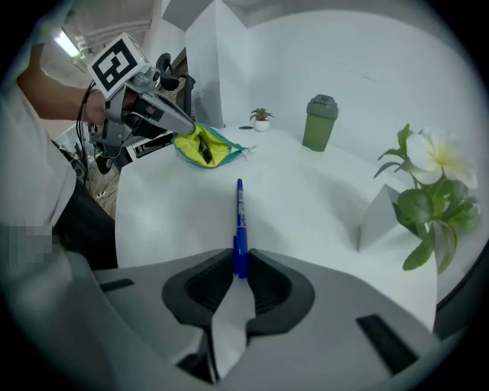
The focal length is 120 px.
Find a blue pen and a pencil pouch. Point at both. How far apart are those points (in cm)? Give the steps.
Blue pen: pixel (240, 263), depth ≈ 10.5 cm
Pencil pouch: pixel (206, 148), depth ≈ 21.7 cm
Gap in the image plane ≈ 17.4 cm
Depth gap = 21.7 - 10.5 = 11.2 cm
Total distance = √(gap in the image plane² + depth gap²) = √(17.4² + 11.2²) = 20.7 cm
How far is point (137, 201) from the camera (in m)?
0.167
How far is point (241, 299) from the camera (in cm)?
8.1
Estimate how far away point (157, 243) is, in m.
0.115
